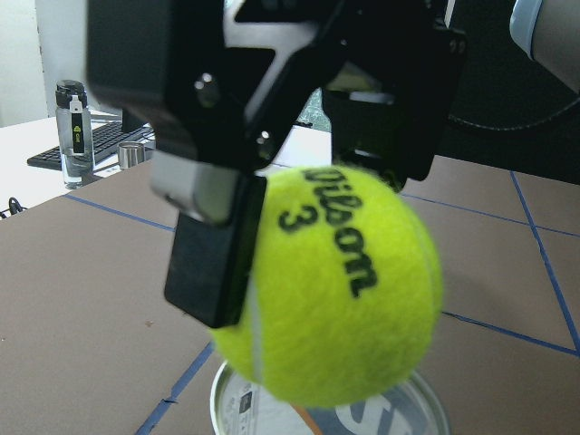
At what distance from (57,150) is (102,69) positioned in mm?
1139

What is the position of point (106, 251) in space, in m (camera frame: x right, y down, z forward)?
(-0.253, 0.043, 0.581)

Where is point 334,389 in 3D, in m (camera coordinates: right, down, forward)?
(0.017, 0.065, 0.161)

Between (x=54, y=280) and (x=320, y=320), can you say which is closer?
(x=320, y=320)

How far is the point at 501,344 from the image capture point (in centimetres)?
50.2

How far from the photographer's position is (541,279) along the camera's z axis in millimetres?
658

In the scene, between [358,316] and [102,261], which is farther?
[102,261]

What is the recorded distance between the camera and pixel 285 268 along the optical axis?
15.1 centimetres

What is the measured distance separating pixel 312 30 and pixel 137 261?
0.48 meters

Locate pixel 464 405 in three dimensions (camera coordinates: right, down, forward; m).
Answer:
(0.171, 0.182, 0.413)

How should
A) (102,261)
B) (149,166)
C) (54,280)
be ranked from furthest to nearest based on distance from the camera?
(149,166) → (102,261) → (54,280)

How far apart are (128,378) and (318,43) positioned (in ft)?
1.18

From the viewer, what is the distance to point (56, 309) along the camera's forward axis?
0.47 m

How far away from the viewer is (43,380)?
381mm

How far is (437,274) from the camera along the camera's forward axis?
0.17 m

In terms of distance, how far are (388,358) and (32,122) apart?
58.53 inches

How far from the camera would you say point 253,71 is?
156 millimetres

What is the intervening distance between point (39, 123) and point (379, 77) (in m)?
1.43

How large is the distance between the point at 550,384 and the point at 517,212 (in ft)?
1.77

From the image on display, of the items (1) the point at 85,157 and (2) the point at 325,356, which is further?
(1) the point at 85,157

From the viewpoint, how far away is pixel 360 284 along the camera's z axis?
0.492 ft

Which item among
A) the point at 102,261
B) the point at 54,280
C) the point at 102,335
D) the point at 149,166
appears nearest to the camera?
the point at 102,335

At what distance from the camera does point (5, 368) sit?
387 millimetres
